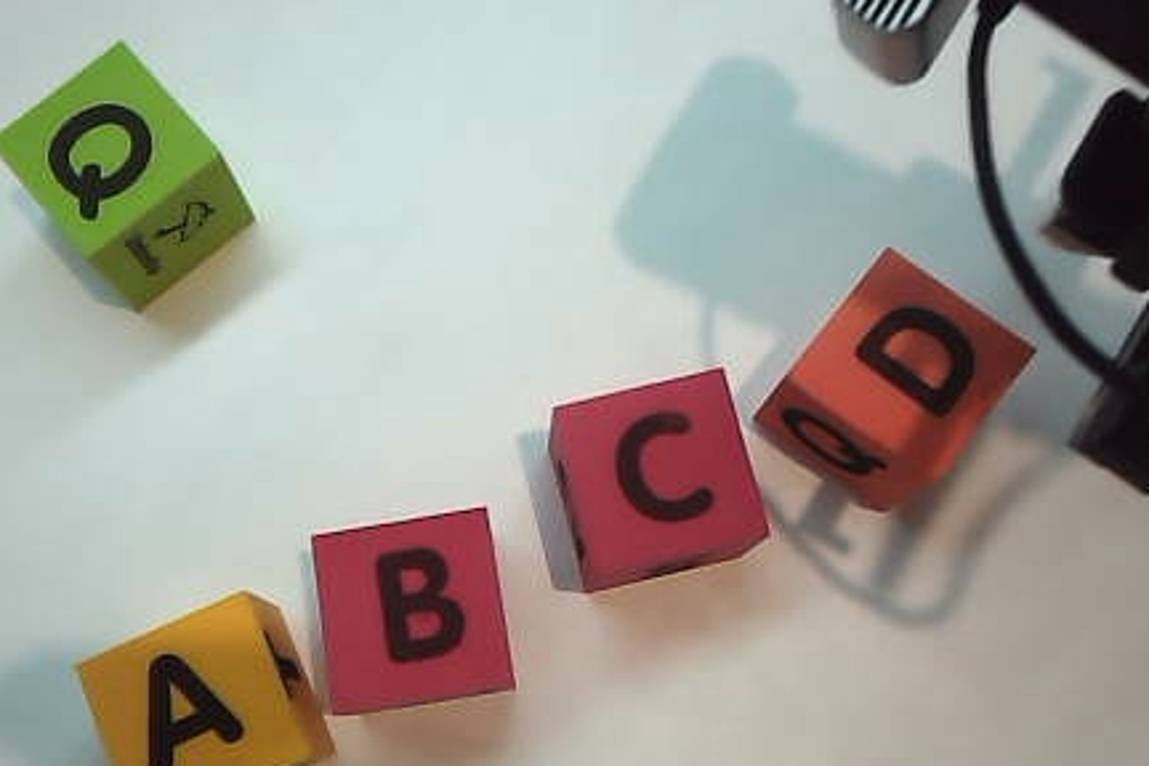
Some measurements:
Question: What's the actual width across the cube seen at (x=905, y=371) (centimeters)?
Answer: 5.0cm

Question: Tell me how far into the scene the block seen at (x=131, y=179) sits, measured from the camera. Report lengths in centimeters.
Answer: 36.5cm

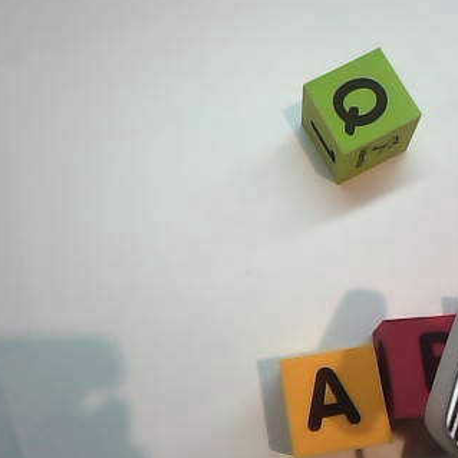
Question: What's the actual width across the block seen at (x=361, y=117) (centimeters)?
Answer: 6.4cm

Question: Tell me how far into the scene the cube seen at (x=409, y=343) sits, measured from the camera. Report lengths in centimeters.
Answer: 33.8cm

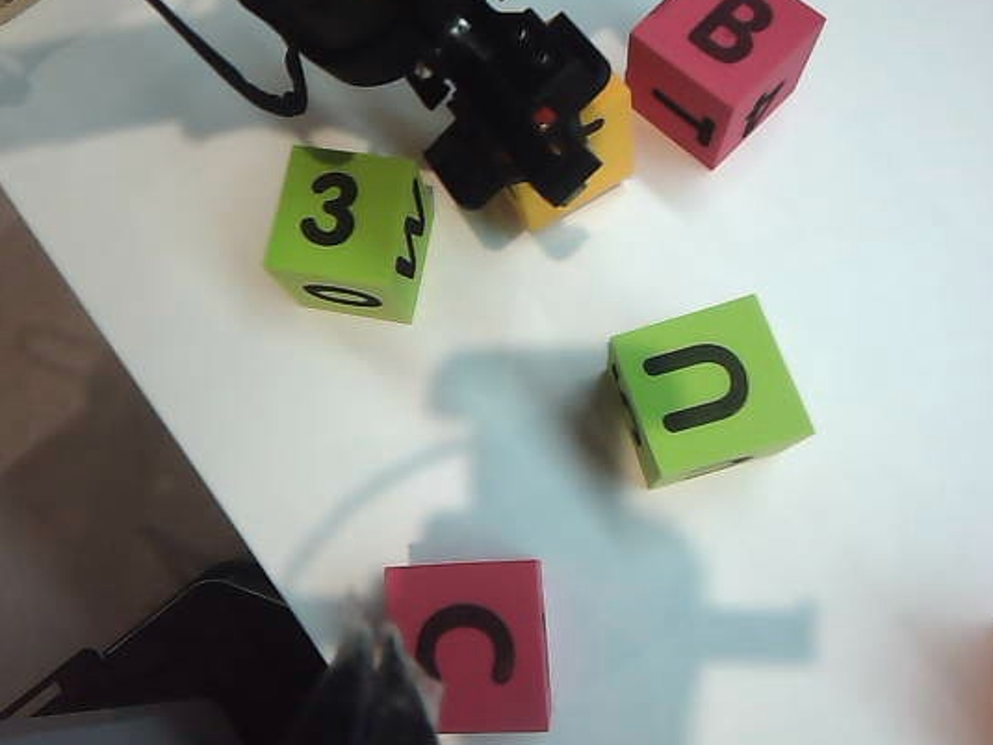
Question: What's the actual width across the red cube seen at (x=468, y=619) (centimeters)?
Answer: 4.3cm

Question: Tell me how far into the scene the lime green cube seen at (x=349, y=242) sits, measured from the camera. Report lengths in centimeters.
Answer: 31.4cm

